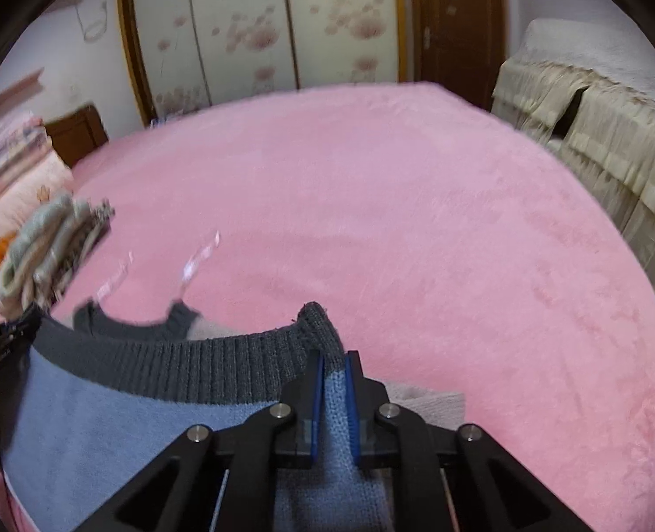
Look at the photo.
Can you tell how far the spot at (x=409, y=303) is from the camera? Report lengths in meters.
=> 0.174 m
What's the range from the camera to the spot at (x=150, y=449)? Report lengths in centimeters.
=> 10.1 cm
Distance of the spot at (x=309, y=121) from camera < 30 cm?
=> no
